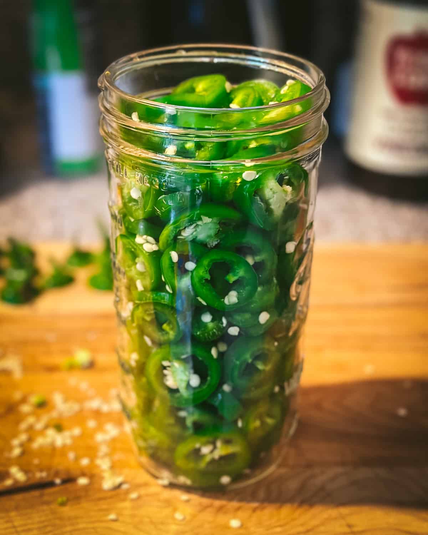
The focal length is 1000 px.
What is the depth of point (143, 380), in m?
0.409
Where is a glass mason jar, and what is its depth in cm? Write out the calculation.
Pixel: (211, 259)
Endpoints: (211, 47), (211, 487)
Size in pixels = 487 − 47 = 440 px
True size ≈ 17.0 cm
Distance from the camera = focal length × true size ÷ size in pixels = 1000 × 17.0 ÷ 440 = 38.6 cm
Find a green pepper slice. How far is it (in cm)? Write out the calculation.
Pixel: (200, 225)
Endpoints: (159, 238), (240, 214)
Size in pixels = √((240 − 159)² + (238 − 214)²) = 84 px
True size ≈ 3.1 cm
Distance from the camera = focal length × true size ÷ size in pixels = 1000 × 3.1 ÷ 84 = 36.9 cm
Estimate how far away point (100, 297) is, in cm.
56.2
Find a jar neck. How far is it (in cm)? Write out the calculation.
Pixel: (204, 121)
Endpoints: (100, 99), (328, 103)
Size in pixels = √((328 − 100)² + (103 − 99)²) = 228 px
True size ≈ 8.7 cm
Distance from the camera = focal length × true size ÷ size in pixels = 1000 × 8.7 ÷ 228 = 38.2 cm
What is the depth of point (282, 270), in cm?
38.8
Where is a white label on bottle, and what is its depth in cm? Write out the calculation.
Pixel: (72, 117)
Endpoints: (66, 71), (79, 161)
Size in pixels = √((79 − 66)² + (161 − 71)²) = 91 px
True size ≈ 6.9 cm
Distance from the camera = focal length × true size ÷ size in pixels = 1000 × 6.9 ÷ 91 = 75.8 cm
